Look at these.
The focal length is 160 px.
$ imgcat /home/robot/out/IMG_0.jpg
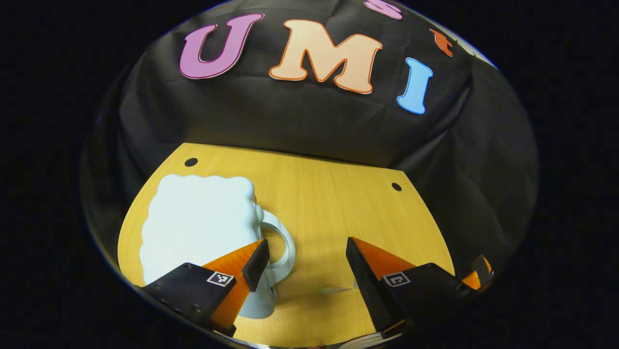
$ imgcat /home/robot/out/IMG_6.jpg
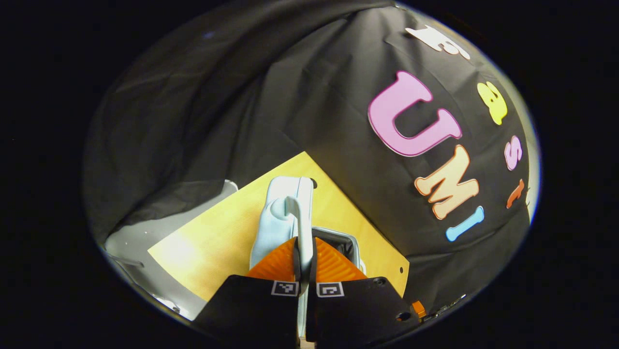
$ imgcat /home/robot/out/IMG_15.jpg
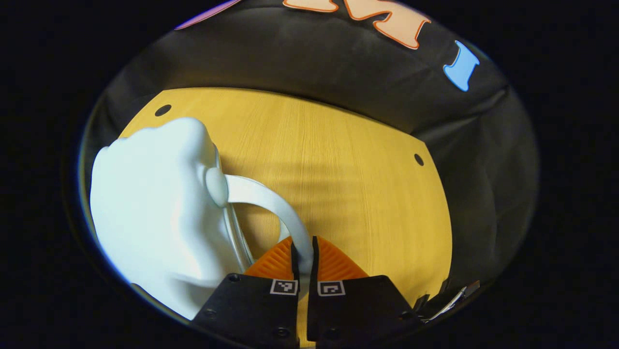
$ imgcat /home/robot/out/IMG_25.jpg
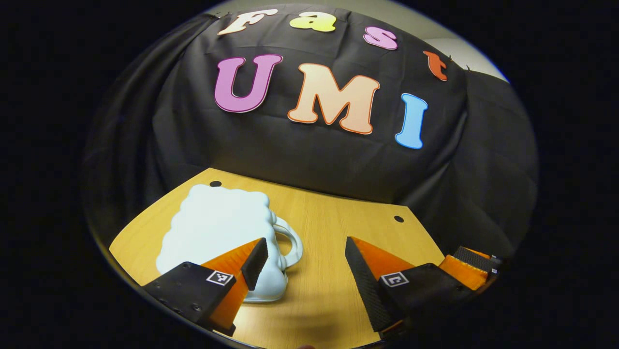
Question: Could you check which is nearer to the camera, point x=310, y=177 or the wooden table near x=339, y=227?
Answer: wooden table near x=339, y=227

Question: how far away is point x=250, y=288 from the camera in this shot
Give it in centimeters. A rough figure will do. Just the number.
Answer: 8

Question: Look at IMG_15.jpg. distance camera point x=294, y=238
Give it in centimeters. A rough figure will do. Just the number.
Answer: 12

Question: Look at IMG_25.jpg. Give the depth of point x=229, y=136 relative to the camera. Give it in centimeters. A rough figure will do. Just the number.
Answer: 59

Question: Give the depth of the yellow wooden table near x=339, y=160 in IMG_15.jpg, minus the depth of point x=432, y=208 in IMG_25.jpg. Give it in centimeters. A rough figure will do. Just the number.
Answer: -40

